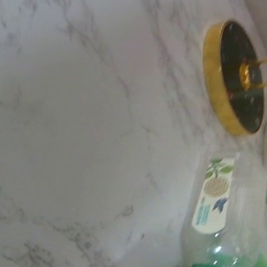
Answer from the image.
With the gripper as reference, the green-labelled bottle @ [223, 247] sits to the right.
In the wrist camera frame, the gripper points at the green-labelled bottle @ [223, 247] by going down.
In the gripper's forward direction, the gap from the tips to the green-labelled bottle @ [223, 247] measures 10.7 centimetres.
